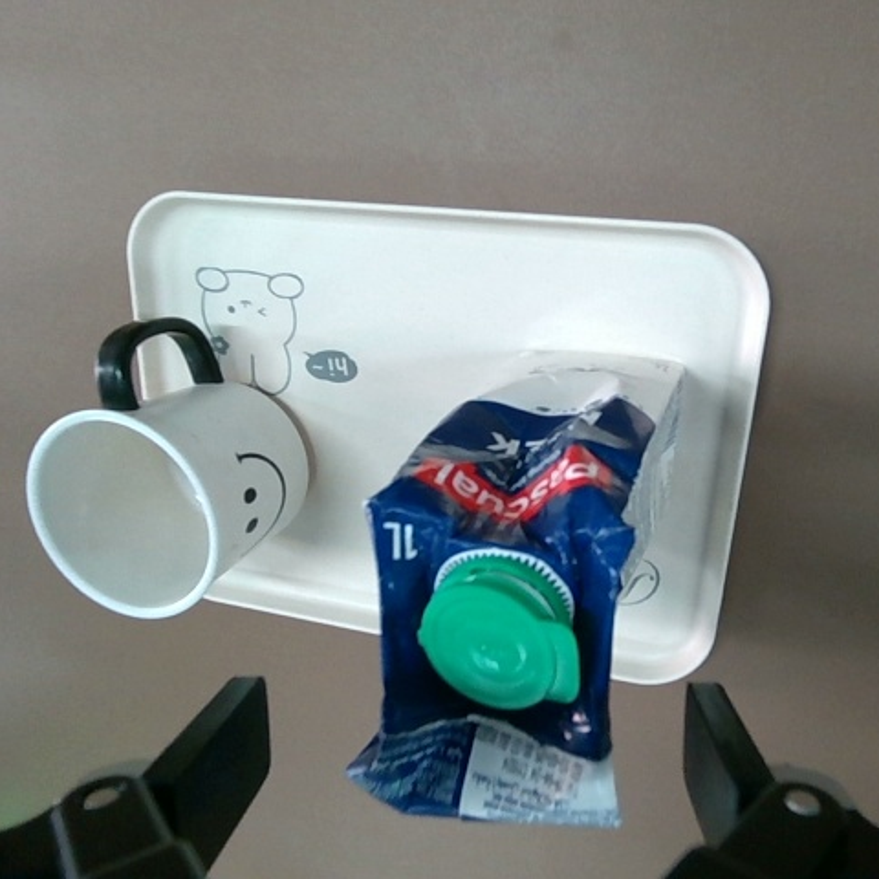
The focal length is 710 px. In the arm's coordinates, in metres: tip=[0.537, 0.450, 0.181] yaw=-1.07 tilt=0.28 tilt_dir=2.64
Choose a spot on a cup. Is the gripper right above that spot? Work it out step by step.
Cup: pixel (152, 493)
Where the gripper would land: (483, 700)
Error right in the image ≈ -0.209 m
Error up in the image ≈ -0.011 m (as if seen from straight overhead; perspective puts the point's pixel above the landing spot)
Image right, in the arm's axes = (cos(yaw), sin(yaw)) = (cos(-1.07), sin(-1.07)) = (0.480, -0.877)
Image up, in the arm's axes = (-sin(yaw), cos(yaw)) = (0.877, 0.480)
Move = error right × image right + error up × image up = -0.209 × (0.480, -0.877) + (-0.011) × (0.877, 0.480) = (-0.110, 0.178) m
New position = tip + move = (0.537, 0.450) + (-0.110, 0.178) = (0.427, 0.628) m
Distance to move = √((-0.110)² + 0.178²) = 0.209 m
Lined up (within 0.02 m)? 0.209 ≥ 0.02, so no
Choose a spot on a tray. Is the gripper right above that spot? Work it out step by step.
Tray: pixel (376, 315)
Where the gripper would land: (483, 700)
Error right in the image ≈ -0.106 m
Error up in the image ≈ 0.071 m
Image right, in the arm's axes = (cos(yaw), sin(yaw)) = (cos(-1.07), sin(-1.07)) = (0.480, -0.877)
Image up, in the arm's axes = (-sin(yaw), cos(yaw)) = (0.877, 0.480)
Move = error right × image right + error up × image up = -0.106 × (0.480, -0.877) + 0.071 × (0.877, 0.480) = (0.011, 0.127) m
New position = tip + move = (0.537, 0.450) + (0.011, 0.127) = (0.548, 0.577) m
Distance to move = √(0.011² + 0.127²) = 0.127 m
Lined up (within 0.02 m)? 0.127 ≥ 0.02, so no
